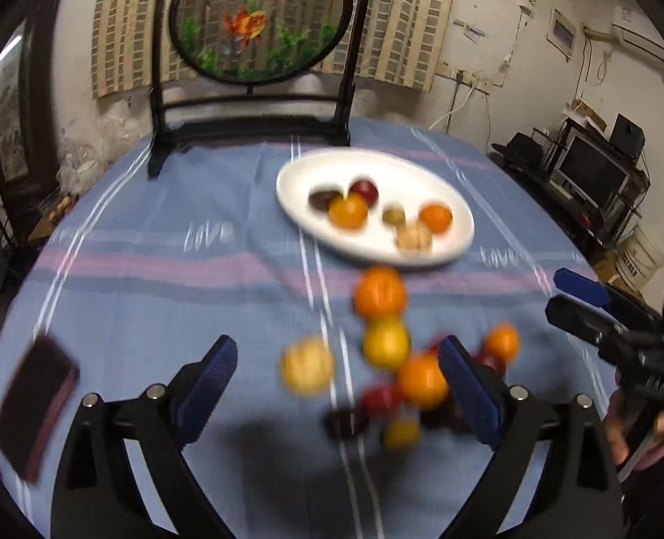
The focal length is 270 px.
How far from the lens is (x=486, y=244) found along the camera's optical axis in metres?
0.323

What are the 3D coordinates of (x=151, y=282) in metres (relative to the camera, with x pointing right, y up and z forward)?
(-0.172, -0.013, 0.210)

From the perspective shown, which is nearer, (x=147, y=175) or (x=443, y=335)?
(x=443, y=335)

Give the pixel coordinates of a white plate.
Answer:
(453, 244)

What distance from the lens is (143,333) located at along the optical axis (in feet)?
0.581

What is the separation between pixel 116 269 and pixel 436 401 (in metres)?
0.313

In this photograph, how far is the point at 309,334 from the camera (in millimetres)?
204

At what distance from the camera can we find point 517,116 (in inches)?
39.64

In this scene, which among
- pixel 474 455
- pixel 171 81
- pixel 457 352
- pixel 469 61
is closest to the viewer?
pixel 457 352

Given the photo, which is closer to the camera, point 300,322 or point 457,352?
point 457,352

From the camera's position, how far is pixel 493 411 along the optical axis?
0.199ft

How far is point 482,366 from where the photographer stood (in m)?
0.082

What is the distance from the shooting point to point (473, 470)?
13.5 cm

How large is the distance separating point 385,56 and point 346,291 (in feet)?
3.025

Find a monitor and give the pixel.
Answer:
(595, 171)

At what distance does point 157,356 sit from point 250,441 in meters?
0.098

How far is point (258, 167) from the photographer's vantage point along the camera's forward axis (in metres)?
0.373

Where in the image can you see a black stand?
[254,33]

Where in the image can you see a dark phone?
[34, 417]

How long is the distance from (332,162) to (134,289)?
316 millimetres

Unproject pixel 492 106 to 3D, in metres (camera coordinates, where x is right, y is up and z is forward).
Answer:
(0.822, 0.834, 0.979)
